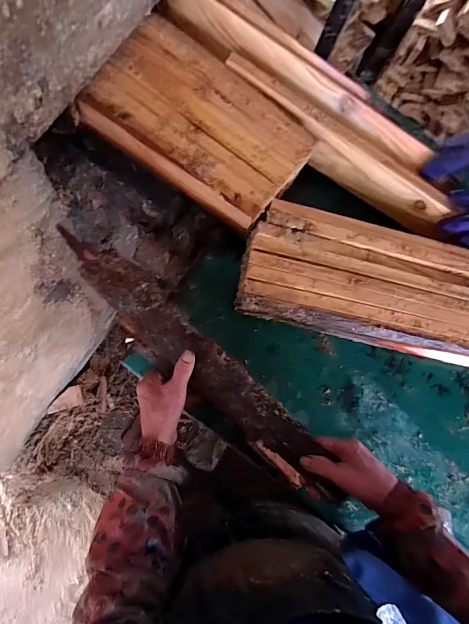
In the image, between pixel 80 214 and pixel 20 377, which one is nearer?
pixel 80 214

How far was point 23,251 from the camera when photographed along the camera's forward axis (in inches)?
21.66

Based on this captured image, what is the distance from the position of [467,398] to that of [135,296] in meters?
0.593

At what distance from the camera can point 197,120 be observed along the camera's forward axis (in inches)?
21.19

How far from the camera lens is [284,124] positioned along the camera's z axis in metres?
0.569

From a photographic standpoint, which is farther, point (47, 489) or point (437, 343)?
point (47, 489)

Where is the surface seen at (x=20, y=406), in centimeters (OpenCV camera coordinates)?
(-60.0, 26.9, 88.1)

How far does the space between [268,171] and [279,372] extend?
300mm

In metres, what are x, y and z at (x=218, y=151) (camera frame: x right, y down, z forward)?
(-0.027, -0.216, 0.533)

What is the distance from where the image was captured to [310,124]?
582mm

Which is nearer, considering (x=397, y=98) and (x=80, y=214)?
(x=80, y=214)

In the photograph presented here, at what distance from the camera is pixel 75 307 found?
864 mm

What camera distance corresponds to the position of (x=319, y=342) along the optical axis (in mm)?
595

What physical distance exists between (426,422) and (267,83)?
0.595m

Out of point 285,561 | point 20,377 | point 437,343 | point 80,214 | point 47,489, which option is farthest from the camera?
point 47,489

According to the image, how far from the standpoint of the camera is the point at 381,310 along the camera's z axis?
0.549m

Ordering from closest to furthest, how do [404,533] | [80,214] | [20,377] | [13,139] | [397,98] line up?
1. [404,533]
2. [13,139]
3. [80,214]
4. [20,377]
5. [397,98]

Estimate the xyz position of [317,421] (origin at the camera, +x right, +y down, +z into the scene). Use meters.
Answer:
(0.134, 0.186, 0.554)

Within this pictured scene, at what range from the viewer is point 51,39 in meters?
0.414

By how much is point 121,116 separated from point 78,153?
10.7 centimetres

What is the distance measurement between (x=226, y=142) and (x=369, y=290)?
0.298 m

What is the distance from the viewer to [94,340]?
3.897ft

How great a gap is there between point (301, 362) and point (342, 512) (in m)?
0.262
